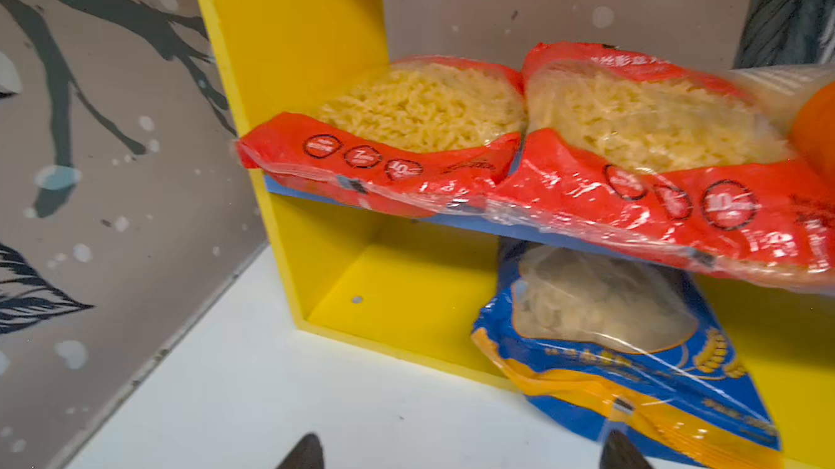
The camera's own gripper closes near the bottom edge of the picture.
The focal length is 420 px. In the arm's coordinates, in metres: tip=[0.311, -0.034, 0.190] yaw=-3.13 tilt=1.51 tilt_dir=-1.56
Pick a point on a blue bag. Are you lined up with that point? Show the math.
Blue bag: at (626, 355)
Spot straight below the gripper: below the image
Offset right in the image ≈ 0.104 m
Offset up in the image ≈ 0.124 m
Image right, in the arm's axes = (cos(yaw), sin(yaw)) = (cos(-3.13), sin(-3.13)) = (-1.000, -0.012)
Image up, in the arm's axes = (-sin(yaw), cos(yaw)) = (0.012, -1.000)
Move = offset right * image right + offset up * image up = 0.104 * (-1.000, -0.012) + 0.124 * (0.012, -1.000) = (-0.103, -0.125) m
New position = tip + move = (0.311, -0.034) + (-0.103, -0.125) = (0.208, -0.159) m
Distance to move = sqrt((-0.103)^2 + (-0.125)^2) = 0.162 m
Lined up (within 0.02 m)? 0.162 >= 0.02, so no
